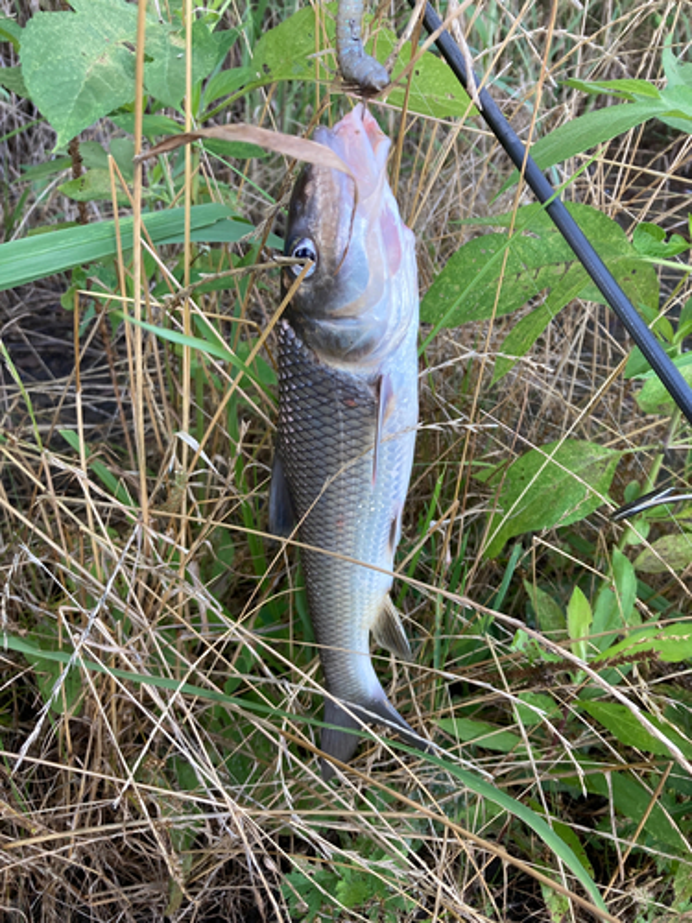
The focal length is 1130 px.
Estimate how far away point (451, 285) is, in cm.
48.6
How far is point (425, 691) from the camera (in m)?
0.577
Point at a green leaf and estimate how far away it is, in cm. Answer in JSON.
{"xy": [532, 272], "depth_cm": 48.3}
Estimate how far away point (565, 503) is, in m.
0.503
